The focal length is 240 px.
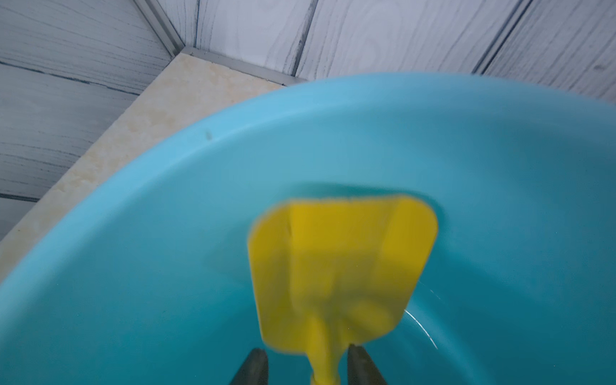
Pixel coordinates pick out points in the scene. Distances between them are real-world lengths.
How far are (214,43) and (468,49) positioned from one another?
1.255 feet

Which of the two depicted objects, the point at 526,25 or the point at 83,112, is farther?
the point at 83,112

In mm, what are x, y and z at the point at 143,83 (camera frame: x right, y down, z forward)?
(-303, -185, 461)

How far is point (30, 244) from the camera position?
1.060 feet

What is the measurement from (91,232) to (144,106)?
425 millimetres

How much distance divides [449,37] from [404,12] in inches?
1.86

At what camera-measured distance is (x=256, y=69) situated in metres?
0.391

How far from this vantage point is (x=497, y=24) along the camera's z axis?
213 mm

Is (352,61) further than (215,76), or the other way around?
(215,76)

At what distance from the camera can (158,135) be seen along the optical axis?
0.368 meters

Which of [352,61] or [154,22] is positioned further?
[154,22]

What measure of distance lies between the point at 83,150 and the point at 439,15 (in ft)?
1.791

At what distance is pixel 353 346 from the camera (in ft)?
0.280

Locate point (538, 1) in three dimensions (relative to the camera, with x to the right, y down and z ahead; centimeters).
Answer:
(17.1, -13.2, 19.1)

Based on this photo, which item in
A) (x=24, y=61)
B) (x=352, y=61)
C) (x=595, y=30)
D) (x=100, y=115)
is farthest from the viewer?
(x=100, y=115)

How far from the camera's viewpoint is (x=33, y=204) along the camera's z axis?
391 millimetres

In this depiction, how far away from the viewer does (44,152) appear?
38.6 centimetres

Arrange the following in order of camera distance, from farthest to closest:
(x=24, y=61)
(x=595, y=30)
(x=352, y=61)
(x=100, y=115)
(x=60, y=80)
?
(x=100, y=115) → (x=60, y=80) → (x=24, y=61) → (x=352, y=61) → (x=595, y=30)

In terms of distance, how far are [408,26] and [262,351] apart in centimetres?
29.0

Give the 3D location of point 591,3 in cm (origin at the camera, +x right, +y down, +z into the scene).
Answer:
(19.6, -12.1, 17.8)

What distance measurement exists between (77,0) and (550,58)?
574mm

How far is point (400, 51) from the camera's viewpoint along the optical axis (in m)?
0.272

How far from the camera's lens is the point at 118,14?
0.407 metres
